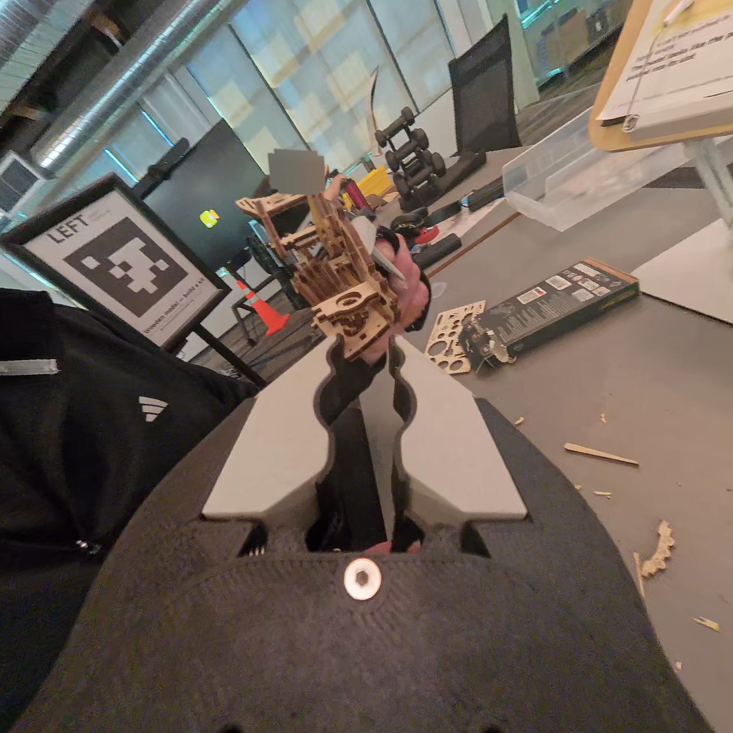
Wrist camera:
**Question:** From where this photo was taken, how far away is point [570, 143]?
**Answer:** Somewhere near 0.616 m.

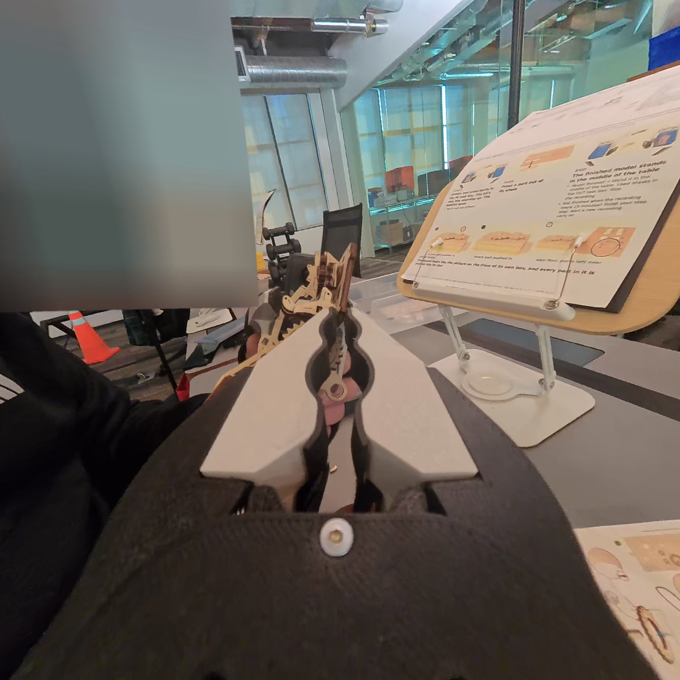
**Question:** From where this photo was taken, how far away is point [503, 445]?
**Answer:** Somewhere near 0.070 m.

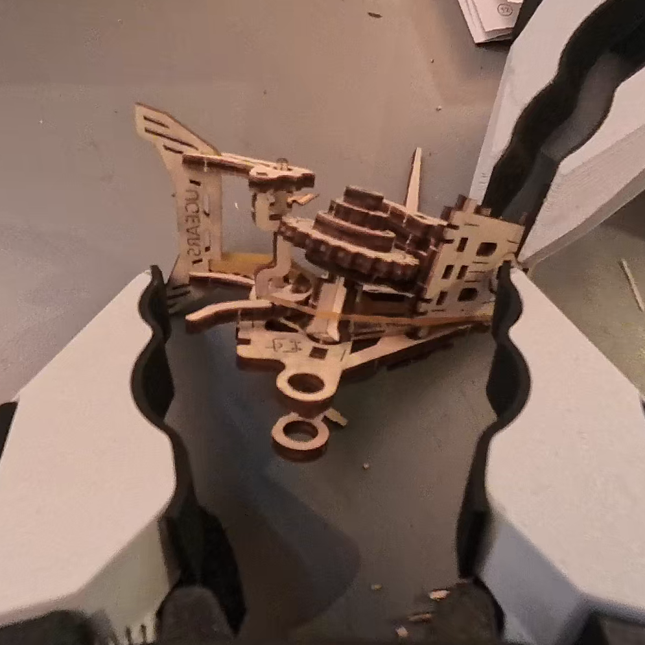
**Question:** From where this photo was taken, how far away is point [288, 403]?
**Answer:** Somewhere near 0.113 m.

